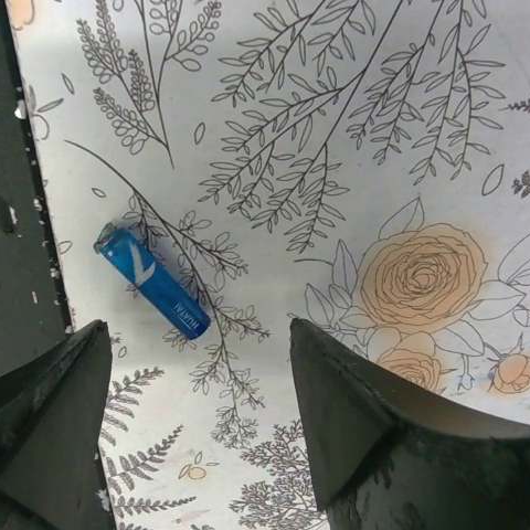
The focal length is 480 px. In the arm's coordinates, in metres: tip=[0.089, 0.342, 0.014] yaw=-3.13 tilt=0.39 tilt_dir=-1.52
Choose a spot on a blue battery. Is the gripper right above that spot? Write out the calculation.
Blue battery: at (117, 245)
Where the gripper would land: (199, 326)
Error right in the picture: about -0.023 m
Error up in the picture: about 0.028 m
Picture right, in the arm's axes = (cos(yaw), sin(yaw)) = (cos(-3.13), sin(-3.13)) = (-1.000, -0.012)
Picture up, in the arm's axes = (-sin(yaw), cos(yaw)) = (0.012, -1.000)
Move = error right * picture right + error up * picture up = -0.023 * (-1.000, -0.012) + 0.028 * (0.012, -1.000) = (0.023, -0.028) m
New position = tip + move = (0.089, 0.342) + (0.023, -0.028) = (0.112, 0.314) m
Length of the move = sqrt(0.023^2 + (-0.028)^2) = 0.036 m
Lined up (within 0.02 m)? 0.036 >= 0.02, so no
